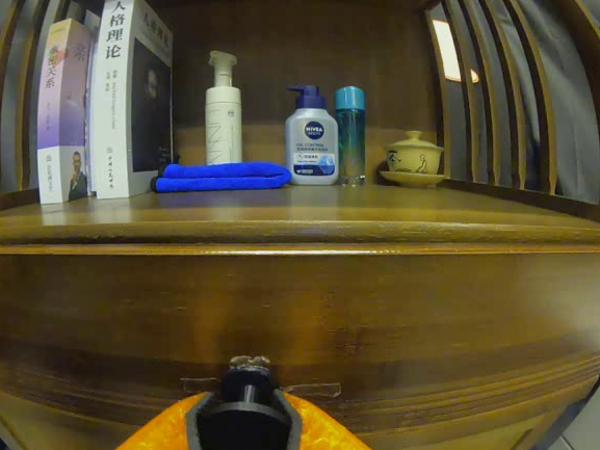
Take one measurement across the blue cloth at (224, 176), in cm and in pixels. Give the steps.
True size ≈ 13.0 cm
Endpoints: (158, 178), (289, 175)
Size in the image = √((289 - 158)² + (178 - 175)²) = 131 px
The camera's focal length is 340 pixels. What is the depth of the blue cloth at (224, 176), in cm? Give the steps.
Distance from the camera = focal length · true size / size in the image = 340 · 13.0 / 131 = 33.7 cm
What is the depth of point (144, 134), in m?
0.32
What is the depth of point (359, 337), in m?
0.15
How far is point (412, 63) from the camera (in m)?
0.40
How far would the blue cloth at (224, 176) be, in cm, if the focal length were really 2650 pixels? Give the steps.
Distance from the camera = focal length · true size / size in the image = 2650 · 13.0 / 131 = 263.0 cm
